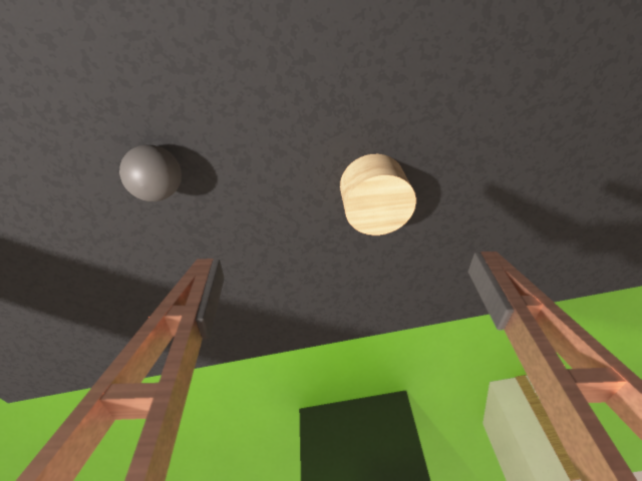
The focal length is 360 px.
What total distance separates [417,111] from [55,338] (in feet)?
1.409

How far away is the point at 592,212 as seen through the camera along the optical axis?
1.088 ft

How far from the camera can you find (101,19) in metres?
0.214

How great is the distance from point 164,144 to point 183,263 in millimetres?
117

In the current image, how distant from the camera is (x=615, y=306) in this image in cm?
187.2

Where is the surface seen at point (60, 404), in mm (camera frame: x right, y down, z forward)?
(-1517, 956, 2094)

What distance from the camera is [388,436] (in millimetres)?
2072

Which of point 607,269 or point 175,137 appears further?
point 607,269

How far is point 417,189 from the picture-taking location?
0.303 metres

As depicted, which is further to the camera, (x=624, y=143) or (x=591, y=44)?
(x=624, y=143)

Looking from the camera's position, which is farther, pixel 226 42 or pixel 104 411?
pixel 226 42

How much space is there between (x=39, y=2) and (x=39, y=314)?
0.957 feet

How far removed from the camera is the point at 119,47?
0.224 metres

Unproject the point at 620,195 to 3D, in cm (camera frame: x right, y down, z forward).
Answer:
(26.8, -4.0, 32.2)

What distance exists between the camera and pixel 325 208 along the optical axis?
0.309 meters

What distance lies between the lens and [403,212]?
274 mm

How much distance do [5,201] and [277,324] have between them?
263mm
